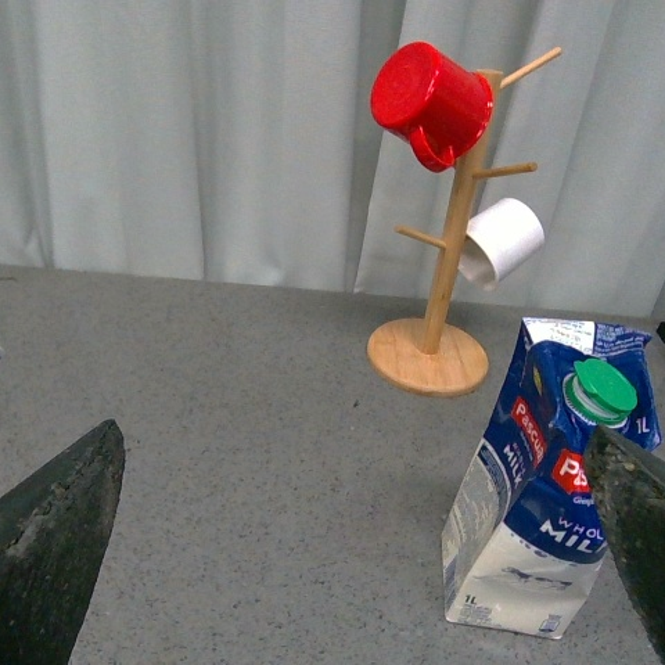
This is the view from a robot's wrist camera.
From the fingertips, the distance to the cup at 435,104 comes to 36.3 cm.
